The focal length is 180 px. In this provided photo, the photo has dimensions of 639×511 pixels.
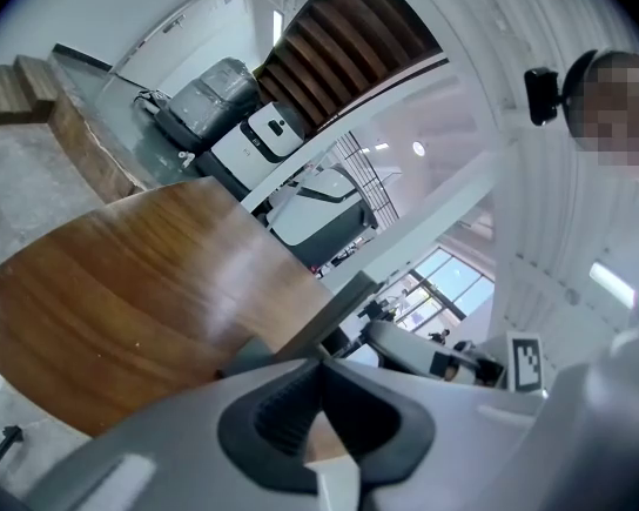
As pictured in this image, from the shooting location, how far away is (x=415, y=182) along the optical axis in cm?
629.7

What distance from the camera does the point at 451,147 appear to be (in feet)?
14.419

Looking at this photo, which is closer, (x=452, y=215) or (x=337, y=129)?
(x=337, y=129)

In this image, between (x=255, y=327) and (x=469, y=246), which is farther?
(x=469, y=246)

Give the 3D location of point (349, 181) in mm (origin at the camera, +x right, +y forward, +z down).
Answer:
(251, 1436, -623)

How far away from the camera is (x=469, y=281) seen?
5.423m

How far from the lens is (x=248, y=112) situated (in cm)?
160.2

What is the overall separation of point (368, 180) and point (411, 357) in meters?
7.530

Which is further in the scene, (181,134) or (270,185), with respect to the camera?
(181,134)

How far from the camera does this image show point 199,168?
56.29 inches

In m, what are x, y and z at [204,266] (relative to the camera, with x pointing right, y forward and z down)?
(-0.158, 0.218, 0.012)

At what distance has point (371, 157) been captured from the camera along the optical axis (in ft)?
20.886

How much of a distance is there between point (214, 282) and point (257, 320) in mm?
83

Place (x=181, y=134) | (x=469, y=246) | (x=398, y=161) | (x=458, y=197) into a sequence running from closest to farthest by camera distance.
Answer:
(x=458, y=197) → (x=181, y=134) → (x=469, y=246) → (x=398, y=161)

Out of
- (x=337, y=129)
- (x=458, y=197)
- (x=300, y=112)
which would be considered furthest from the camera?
(x=300, y=112)

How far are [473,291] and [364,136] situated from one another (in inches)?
270.36

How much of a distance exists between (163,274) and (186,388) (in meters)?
0.118

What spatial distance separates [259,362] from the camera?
16.9cm

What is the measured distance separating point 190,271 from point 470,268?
8.076 m

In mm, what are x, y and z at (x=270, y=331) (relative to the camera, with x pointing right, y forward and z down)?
(-73, 246, 115)

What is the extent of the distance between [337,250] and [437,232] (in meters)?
0.847

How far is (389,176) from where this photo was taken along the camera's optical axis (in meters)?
6.681

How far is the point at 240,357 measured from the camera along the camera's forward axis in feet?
0.515
